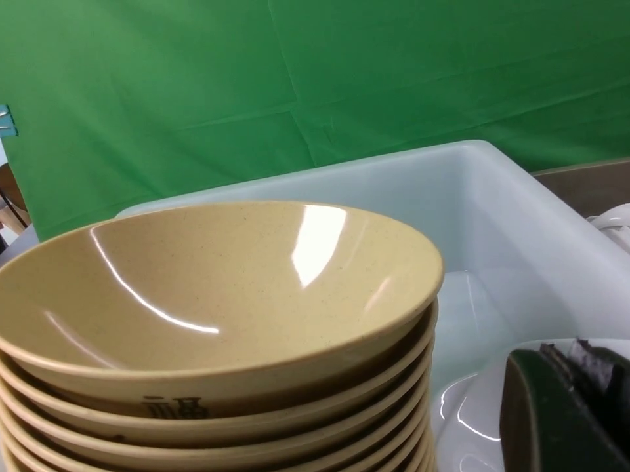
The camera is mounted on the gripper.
What's the camera's distance to the green backdrop at (304,79)? No need to be exact.
Answer: ~25 inches
Length of the straight line joining the spot at (238,149) and the green backdrop at (304,79)? No need to be exact.
Answer: ~4 inches
Depth check: is the spot at (612,368) in front of the spot at (237,443) from the camera's point of view? True or false?
Answer: True
distance from the spot at (612,368) to the spot at (237,443)? No need to be exact.
Answer: ~6 inches
